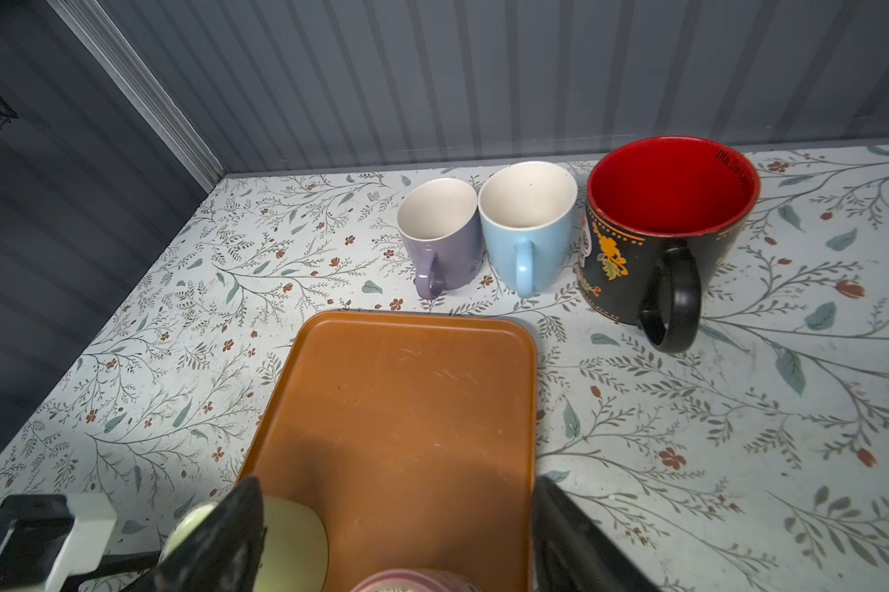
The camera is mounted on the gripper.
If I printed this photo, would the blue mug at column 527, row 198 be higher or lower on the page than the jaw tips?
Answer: higher
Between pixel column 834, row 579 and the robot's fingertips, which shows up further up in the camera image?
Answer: the robot's fingertips
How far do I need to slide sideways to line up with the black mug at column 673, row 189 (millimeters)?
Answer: 242 millimeters to the right
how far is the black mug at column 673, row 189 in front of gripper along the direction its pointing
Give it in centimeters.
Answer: 24.4 centimeters
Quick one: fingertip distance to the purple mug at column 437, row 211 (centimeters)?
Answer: 33.7 centimeters
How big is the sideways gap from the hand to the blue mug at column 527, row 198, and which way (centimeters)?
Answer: 13.4 centimeters to the right
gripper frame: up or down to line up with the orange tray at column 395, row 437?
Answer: down
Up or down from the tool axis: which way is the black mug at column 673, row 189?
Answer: up
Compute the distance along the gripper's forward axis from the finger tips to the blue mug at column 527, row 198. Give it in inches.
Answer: 11.3 inches
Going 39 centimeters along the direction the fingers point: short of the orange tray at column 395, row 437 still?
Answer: no
